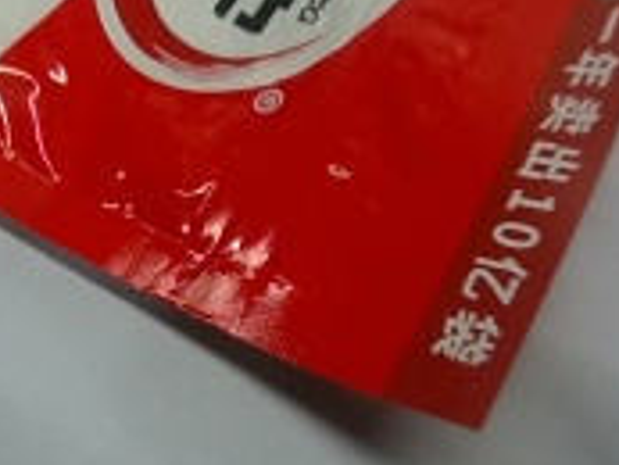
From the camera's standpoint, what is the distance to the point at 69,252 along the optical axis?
12.9cm

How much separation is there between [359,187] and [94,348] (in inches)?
1.93

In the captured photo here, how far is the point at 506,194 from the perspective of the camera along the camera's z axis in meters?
0.115

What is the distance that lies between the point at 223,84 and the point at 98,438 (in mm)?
64

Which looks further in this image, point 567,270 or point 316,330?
point 567,270

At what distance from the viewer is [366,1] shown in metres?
0.146

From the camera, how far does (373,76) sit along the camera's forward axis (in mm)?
134

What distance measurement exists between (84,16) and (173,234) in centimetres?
5.0

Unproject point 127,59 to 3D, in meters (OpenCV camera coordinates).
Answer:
(-0.034, -0.032, 0.140)

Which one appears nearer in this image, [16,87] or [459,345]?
[459,345]

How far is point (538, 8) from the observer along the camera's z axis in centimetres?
13.6

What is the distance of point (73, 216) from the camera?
12.7cm

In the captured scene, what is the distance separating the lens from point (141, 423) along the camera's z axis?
11.8 centimetres

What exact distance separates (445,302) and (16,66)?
87mm

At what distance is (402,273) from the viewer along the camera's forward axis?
0.364 feet

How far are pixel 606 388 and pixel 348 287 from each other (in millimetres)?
44

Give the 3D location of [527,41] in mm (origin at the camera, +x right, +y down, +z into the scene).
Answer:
(36, -32, 132)

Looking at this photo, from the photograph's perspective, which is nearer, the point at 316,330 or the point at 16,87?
the point at 316,330

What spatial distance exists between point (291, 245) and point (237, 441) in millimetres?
30

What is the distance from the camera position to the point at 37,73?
0.137 meters

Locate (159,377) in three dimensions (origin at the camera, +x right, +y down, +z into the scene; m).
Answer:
(-0.024, 0.022, 0.121)
